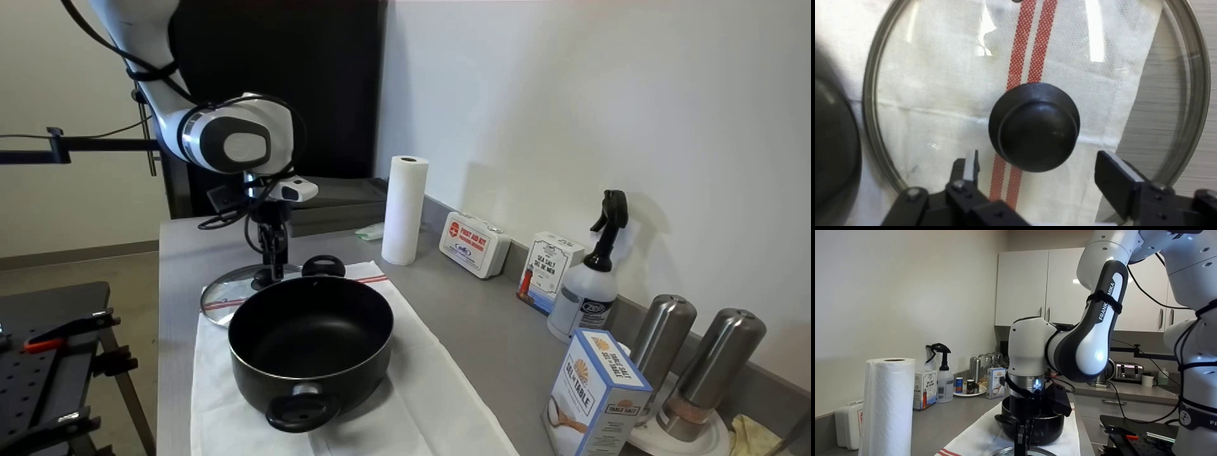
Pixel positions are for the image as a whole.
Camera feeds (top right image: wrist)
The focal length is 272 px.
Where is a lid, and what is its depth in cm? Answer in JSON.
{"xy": [1039, 129], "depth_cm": 15.7}
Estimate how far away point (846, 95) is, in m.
0.211
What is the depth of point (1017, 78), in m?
0.204
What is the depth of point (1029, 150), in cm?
16.1
